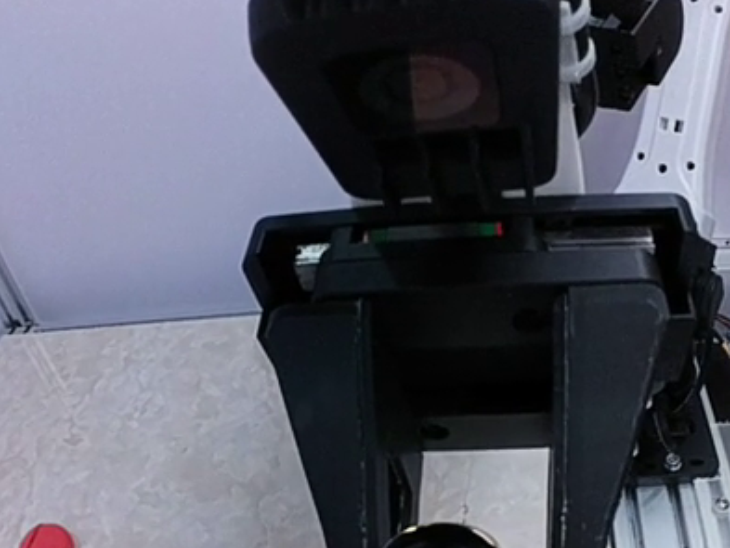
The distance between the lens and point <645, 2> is 0.193 m.
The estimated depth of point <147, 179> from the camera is 0.701 m.
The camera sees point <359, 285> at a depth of 0.129 m.
